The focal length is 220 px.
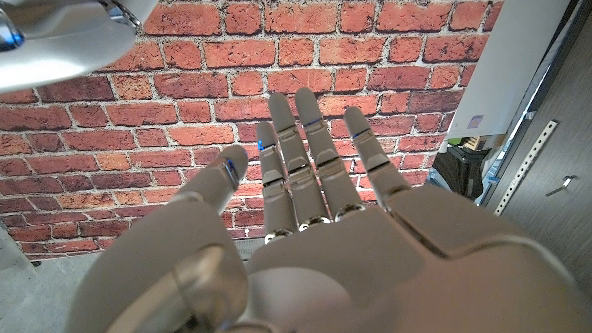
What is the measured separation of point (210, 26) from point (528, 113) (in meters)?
1.956

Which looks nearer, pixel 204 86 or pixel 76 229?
pixel 204 86

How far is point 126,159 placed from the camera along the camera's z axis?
675 millimetres

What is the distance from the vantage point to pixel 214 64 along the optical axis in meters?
0.576

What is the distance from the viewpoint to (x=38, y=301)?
2.910 ft

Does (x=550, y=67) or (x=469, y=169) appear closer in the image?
(x=550, y=67)

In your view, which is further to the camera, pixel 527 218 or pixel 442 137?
pixel 527 218

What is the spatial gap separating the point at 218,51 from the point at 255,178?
0.375m

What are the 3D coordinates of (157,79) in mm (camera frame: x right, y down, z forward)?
(-362, -208, 576)

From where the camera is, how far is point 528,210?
1513 mm

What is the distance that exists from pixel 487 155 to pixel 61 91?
7.765 ft

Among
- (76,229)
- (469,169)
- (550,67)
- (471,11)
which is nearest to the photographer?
(471,11)

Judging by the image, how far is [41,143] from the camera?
0.622 m

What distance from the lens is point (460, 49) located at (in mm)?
647

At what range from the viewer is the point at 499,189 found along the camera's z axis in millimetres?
1690

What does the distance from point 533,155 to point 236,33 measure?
1912 mm

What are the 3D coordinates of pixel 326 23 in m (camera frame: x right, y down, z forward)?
(0.075, -0.327, 0.568)

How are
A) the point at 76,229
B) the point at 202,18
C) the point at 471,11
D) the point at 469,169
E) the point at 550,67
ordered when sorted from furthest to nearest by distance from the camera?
the point at 469,169 → the point at 550,67 → the point at 76,229 → the point at 471,11 → the point at 202,18

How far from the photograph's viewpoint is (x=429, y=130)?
0.768m

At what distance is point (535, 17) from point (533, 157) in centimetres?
75.0

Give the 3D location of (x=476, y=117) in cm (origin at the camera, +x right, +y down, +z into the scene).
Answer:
(122.4, -30.3, 156.3)

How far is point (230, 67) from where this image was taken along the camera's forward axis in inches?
23.05

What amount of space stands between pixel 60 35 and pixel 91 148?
27.12 inches
